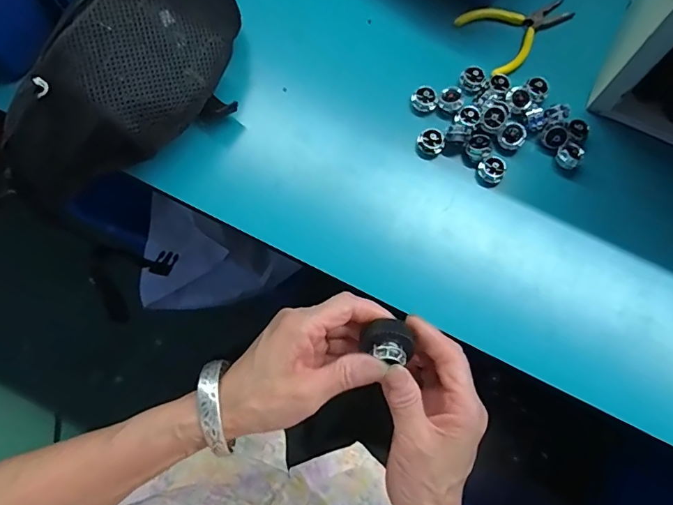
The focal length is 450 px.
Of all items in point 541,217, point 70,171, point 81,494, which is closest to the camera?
point 81,494

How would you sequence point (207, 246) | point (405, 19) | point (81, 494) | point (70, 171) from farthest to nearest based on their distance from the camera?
point (207, 246) → point (405, 19) → point (70, 171) → point (81, 494)

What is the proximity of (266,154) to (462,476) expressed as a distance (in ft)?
1.048

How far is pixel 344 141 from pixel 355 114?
31 mm

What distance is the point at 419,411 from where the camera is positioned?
29.0 cm

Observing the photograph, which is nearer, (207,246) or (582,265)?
(582,265)

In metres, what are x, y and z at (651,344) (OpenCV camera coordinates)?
(0.276, 0.080, 0.388)

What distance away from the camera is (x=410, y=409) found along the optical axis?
288mm

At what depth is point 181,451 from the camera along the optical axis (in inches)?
11.28

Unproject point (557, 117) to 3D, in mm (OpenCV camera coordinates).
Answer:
(212, -129, 432)

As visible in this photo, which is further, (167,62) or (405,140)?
(405,140)

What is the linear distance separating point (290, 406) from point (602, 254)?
322 mm

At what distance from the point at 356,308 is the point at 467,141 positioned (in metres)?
0.218

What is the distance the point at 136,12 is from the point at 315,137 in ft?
0.589

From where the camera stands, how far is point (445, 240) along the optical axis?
0.413 metres

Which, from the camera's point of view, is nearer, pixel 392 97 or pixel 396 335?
pixel 396 335

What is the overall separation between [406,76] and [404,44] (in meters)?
0.039

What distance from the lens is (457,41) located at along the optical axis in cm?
47.2

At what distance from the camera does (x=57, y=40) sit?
0.359 m

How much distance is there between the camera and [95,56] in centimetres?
36.2

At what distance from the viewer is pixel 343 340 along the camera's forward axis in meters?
0.330

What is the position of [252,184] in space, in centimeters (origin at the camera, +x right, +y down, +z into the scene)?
(-7.9, -6.3, 42.6)

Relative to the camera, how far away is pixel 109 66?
366 millimetres
